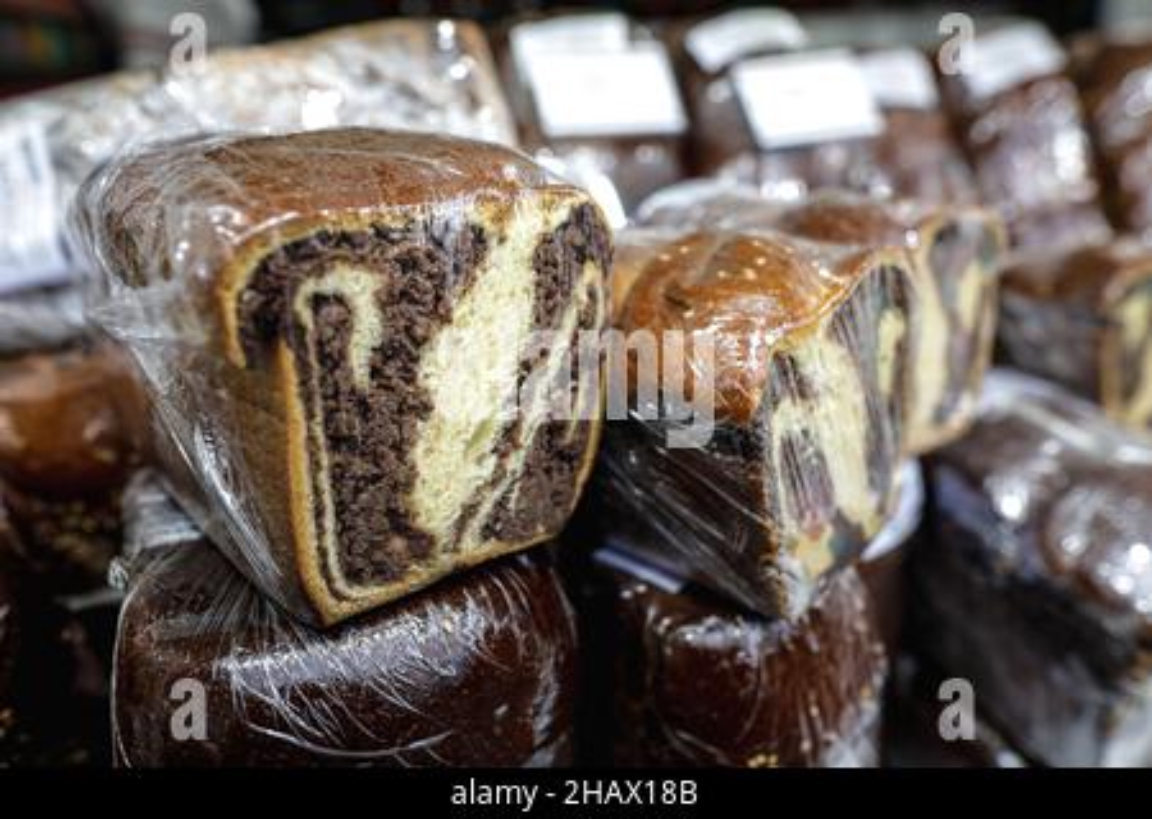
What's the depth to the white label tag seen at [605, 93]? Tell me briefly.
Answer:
The white label tag seen at [605, 93] sits about 653 mm away.
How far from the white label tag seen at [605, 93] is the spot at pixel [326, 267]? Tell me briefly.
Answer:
Straight line: 326 mm.
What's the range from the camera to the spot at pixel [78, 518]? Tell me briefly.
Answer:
The spot at pixel [78, 518] sits about 492 mm away.
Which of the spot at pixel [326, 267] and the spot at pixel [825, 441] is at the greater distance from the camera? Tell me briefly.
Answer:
That's the spot at pixel [825, 441].
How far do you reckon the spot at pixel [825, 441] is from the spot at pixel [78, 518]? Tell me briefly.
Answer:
About 245 mm, straight-line.
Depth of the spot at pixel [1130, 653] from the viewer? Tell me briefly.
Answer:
Approximately 488 mm.
